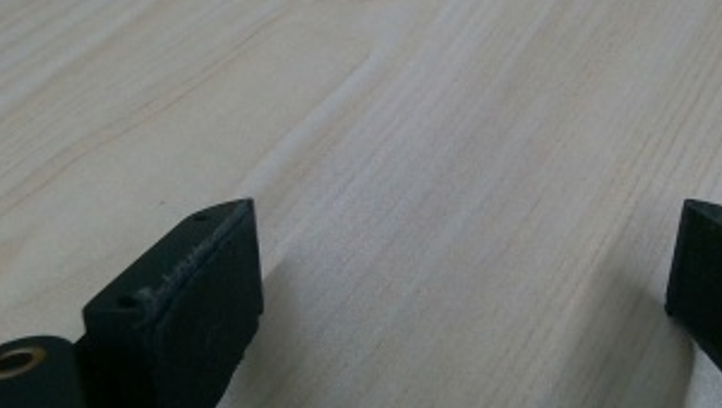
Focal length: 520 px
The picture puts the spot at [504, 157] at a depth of 11.7 cm.
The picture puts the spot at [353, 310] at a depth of 10.4 cm.
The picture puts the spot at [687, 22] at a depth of 13.1 cm.
